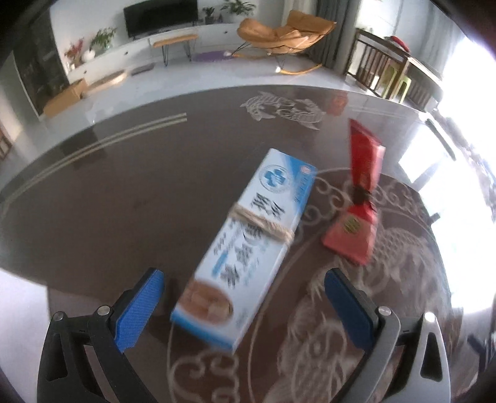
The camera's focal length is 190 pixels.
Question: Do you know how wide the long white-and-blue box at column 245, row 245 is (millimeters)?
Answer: Close to 43 mm.

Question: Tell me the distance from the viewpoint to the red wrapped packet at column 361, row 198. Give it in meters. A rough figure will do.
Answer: Roughly 0.13 m.

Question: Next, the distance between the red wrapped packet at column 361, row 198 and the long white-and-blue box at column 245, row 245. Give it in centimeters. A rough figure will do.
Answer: Just about 10 cm.

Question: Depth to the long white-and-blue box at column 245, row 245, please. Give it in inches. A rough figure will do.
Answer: Around 4 in.

